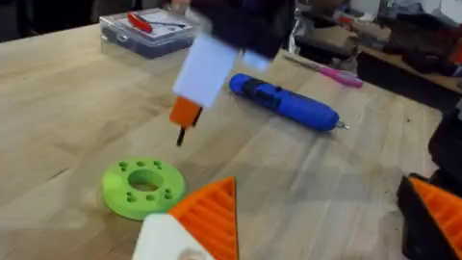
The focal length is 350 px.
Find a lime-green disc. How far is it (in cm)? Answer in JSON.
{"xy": [143, 182], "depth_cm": 40.5}
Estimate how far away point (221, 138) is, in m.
0.528
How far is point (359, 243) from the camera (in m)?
0.418
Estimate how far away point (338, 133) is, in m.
0.636
